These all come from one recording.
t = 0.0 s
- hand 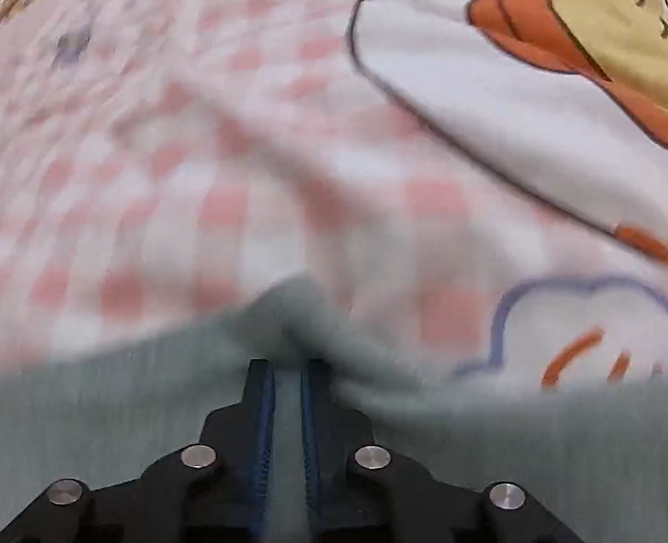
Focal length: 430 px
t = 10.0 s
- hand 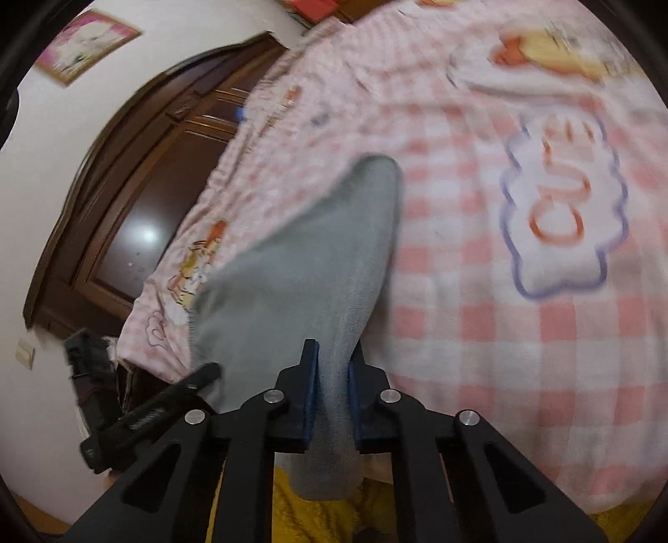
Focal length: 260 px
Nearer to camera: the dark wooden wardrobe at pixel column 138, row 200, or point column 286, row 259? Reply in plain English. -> Depth-wise, of the dark wooden wardrobe at pixel column 138, row 200 and point column 286, row 259, the nearer is point column 286, row 259.
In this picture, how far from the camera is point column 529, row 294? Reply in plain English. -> From the viewpoint of this photo, point column 529, row 294 is 7.8 centimetres away.
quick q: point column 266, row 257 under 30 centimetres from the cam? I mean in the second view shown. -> yes
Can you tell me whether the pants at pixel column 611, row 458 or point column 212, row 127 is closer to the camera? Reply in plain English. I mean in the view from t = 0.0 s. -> Of the pants at pixel column 611, row 458 and point column 212, row 127, the one in front from the camera's view is the pants at pixel column 611, row 458.
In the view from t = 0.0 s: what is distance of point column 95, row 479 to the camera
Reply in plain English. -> The distance between the lens and point column 95, row 479 is 10.3 centimetres.
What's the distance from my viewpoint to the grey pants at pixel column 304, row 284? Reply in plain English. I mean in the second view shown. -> Measured from the camera, the grey pants at pixel column 304, row 284 is 16.6 centimetres away.
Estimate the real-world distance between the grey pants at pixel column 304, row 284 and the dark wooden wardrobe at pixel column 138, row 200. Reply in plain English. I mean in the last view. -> The estimated distance from the dark wooden wardrobe at pixel column 138, row 200 to the grey pants at pixel column 304, row 284 is 81.1 centimetres.
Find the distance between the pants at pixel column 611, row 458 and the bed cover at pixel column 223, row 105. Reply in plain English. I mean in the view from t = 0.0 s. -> The vector from the pants at pixel column 611, row 458 to the bed cover at pixel column 223, row 105 has a length of 17.8 centimetres.
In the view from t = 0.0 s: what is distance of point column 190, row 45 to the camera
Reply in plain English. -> Measured from the camera, point column 190, row 45 is 22.4 centimetres away.
